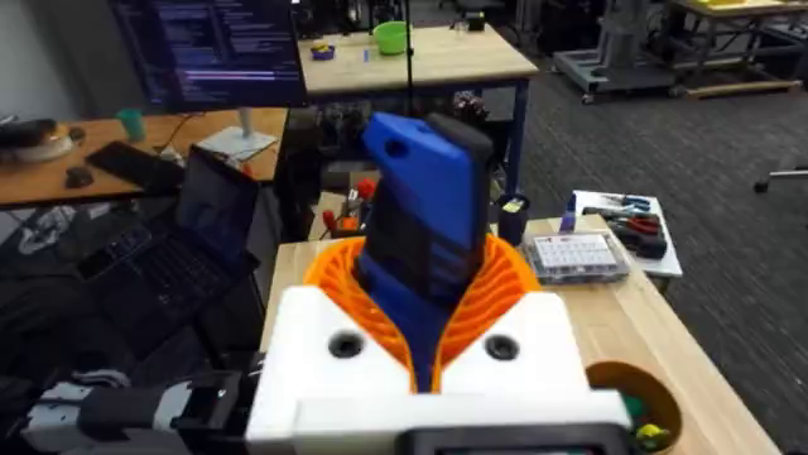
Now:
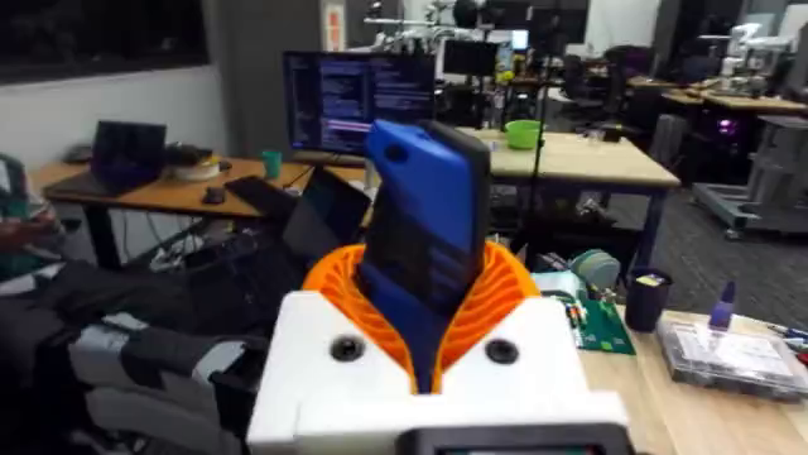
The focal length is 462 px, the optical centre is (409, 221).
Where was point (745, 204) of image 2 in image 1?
[596, 68]
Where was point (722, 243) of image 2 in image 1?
[581, 108]
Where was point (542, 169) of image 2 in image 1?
[416, 79]
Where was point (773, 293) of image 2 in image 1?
[621, 149]
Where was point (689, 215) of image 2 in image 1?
[552, 85]
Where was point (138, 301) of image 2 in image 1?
[30, 305]
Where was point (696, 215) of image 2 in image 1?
[558, 84]
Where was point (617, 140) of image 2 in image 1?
[482, 29]
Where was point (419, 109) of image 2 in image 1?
[284, 50]
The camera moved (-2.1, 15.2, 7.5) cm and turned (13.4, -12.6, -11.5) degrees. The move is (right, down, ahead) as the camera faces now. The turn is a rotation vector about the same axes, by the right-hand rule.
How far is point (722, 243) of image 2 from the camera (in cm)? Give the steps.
In image 1: (581, 108)
Lens distortion: small
Without the rotation = (581, 108) rotated by (-13.4, 12.6, 11.5) degrees = (714, 262)
Shift in y = 262 - 243 = 19 px
Pixels from centre = 262 - 221 = 41 px
Depth = (focal length * move down - pixels from centre * move ahead) / shift = (462 * 15.2 - 41 * 7.5) / 19 = (7022.4 - 307.5) / 19 = 6714.9 / 19 = 353.4 cm
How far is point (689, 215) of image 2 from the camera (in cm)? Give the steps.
In image 1: (552, 85)
Lens distortion: small
Without the rotation = (552, 85) rotated by (-13.4, 12.6, 11.5) degrees = (682, 232)
Shift in y = 232 - 215 = 17 px
Pixels from centre = 232 - 221 = 11 px
Depth = (focal length * move down - pixels from centre * move ahead) / shift = (462 * 15.2 - 11 * 7.5) / 17 = (7022.4 - 82.5) / 17 = 6939.9 / 17 = 408.2 cm
